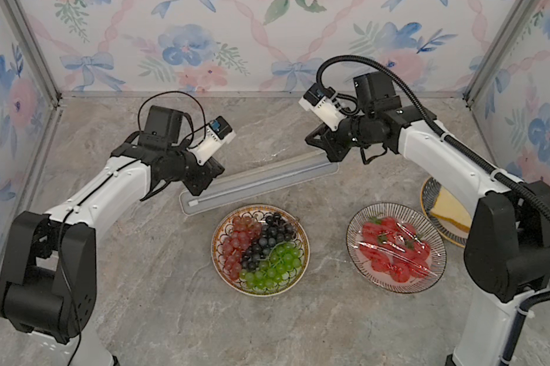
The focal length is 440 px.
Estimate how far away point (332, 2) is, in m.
1.049
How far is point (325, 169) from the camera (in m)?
0.983
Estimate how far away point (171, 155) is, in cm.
77.3
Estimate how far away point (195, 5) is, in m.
1.058
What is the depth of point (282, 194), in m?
1.034
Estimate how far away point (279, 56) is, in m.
1.177
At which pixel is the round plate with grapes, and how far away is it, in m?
(257, 246), 0.901 m
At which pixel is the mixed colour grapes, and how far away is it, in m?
(255, 246), 0.902 m
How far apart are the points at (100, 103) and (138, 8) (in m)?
0.304
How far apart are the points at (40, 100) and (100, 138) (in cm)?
23.8
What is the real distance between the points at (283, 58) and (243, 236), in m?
0.511
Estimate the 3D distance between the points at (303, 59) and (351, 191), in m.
0.380
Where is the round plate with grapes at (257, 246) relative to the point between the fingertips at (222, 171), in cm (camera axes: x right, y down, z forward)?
7.3, 15.2, -1.4
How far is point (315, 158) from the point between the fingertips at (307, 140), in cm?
6.0
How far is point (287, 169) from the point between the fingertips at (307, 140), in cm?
8.0
